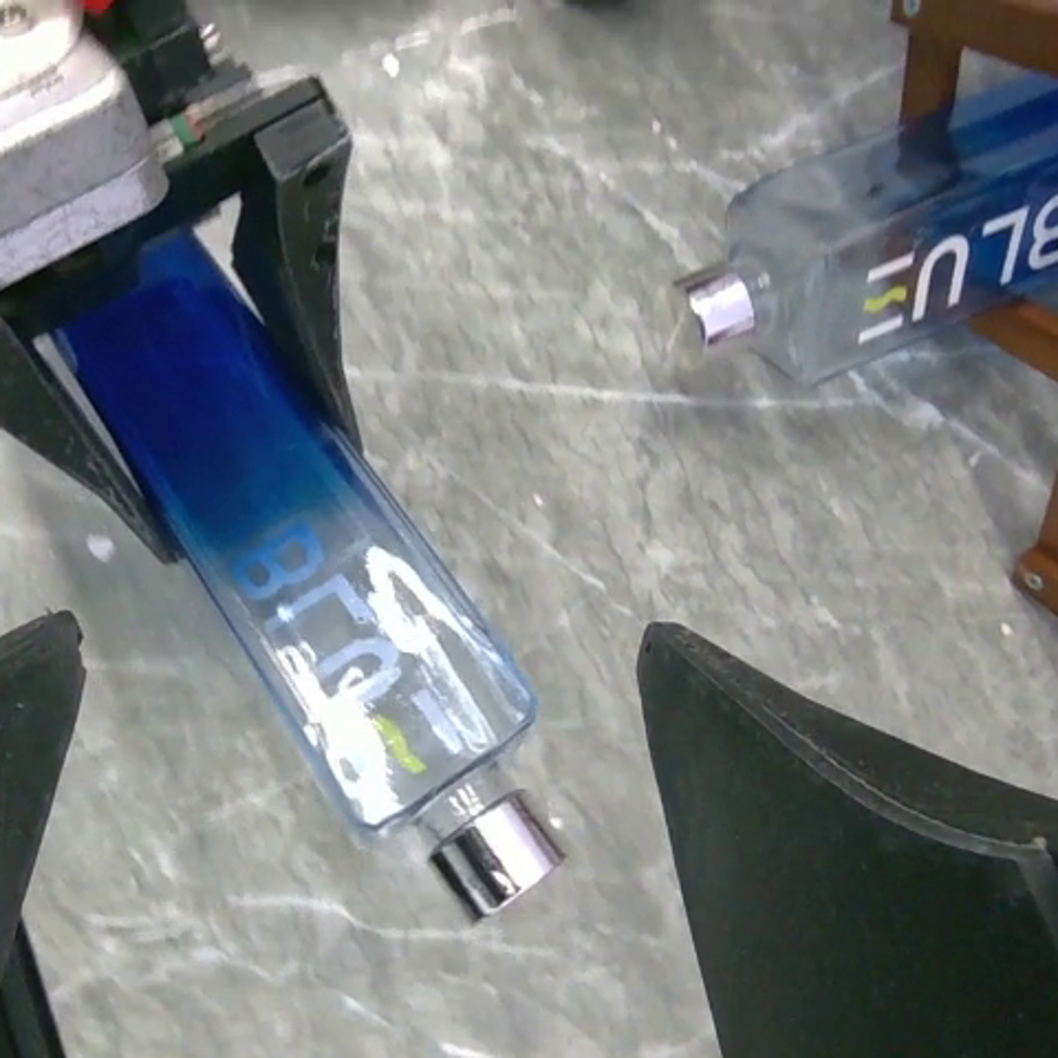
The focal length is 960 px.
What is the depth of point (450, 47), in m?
0.42
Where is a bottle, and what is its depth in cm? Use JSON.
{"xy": [320, 571], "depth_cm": 26.2}
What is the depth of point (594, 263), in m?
0.42
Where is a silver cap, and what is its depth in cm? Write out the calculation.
Location: (494, 858)
Edges: (452, 887), (540, 825)
Apparent span = √((540 - 452)² + (887 - 825)²) = 108 px
True span ≈ 2.7 cm
Depth = focal length · true span / apparent span = 960 · 2.7 / 108 = 24.0 cm
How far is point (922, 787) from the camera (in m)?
0.08
